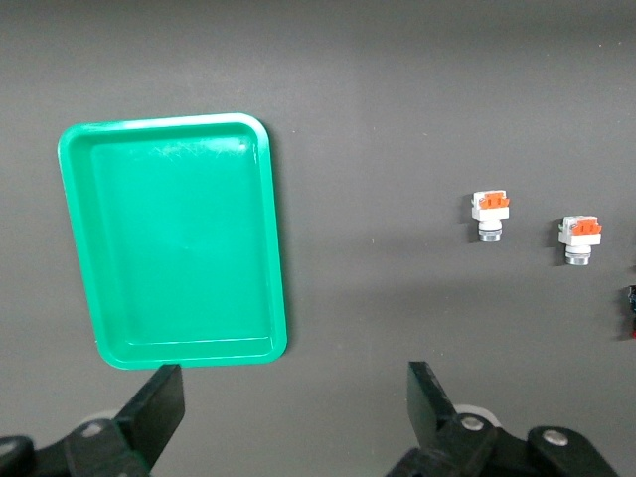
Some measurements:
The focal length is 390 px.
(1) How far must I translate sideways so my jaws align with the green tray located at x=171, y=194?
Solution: 18.9 cm to the left
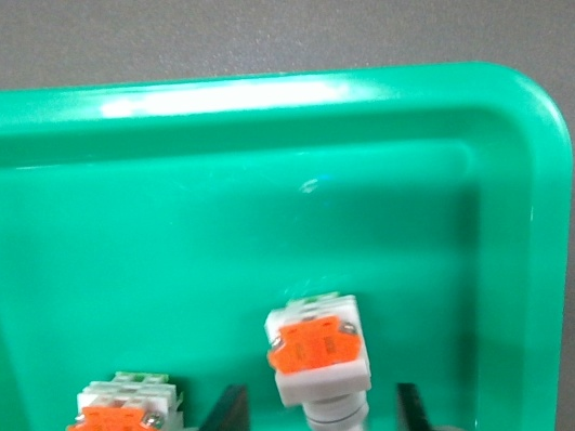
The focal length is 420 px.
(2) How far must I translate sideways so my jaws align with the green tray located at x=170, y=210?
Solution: 6.5 cm to the left
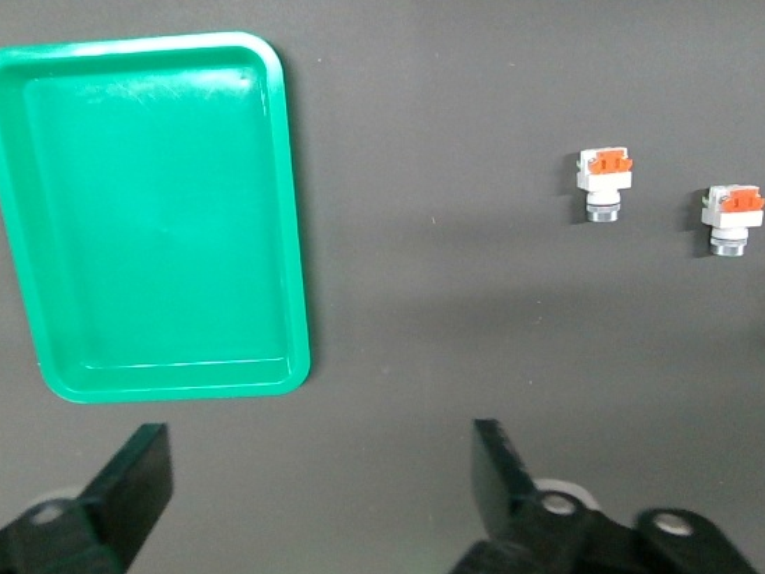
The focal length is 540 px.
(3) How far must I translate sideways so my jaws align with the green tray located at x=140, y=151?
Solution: 18.9 cm to the left
